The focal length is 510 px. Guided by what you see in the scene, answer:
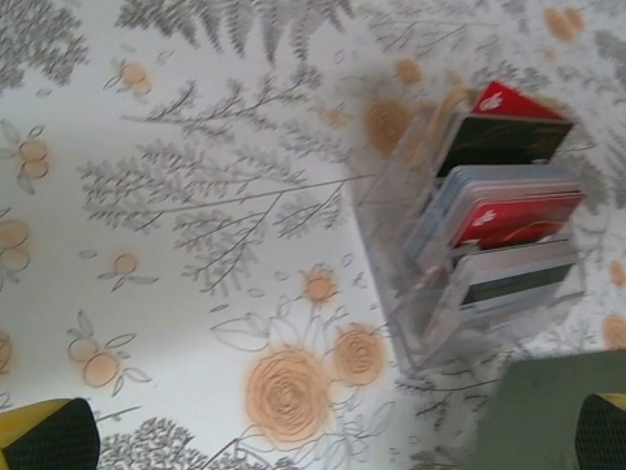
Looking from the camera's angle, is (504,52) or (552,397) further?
(504,52)

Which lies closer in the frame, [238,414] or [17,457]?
[17,457]

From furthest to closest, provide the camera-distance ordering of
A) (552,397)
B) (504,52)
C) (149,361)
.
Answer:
(504,52)
(552,397)
(149,361)

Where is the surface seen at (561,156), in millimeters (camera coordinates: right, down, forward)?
(198, -62, 397)

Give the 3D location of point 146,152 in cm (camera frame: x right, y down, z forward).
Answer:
(-7.5, -3.7, 23.0)

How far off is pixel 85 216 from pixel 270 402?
109mm

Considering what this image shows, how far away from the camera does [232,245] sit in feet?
0.768

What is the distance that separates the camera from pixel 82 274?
0.655 ft

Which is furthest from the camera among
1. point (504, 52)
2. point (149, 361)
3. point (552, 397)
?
point (504, 52)

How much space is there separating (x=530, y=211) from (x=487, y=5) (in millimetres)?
261

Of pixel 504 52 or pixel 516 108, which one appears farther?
pixel 504 52

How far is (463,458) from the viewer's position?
0.249m

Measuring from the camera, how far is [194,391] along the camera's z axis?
0.204 meters

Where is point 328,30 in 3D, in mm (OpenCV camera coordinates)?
(10, -128, 318)

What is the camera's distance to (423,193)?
9.30 inches

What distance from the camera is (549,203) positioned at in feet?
0.825

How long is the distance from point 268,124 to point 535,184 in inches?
5.47

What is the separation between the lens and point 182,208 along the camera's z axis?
229mm

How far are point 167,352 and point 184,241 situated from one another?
0.158 feet

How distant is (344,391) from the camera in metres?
0.235

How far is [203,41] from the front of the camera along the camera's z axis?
0.880 feet

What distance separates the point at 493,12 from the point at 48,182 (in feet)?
1.253

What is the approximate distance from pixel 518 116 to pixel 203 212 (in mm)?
156
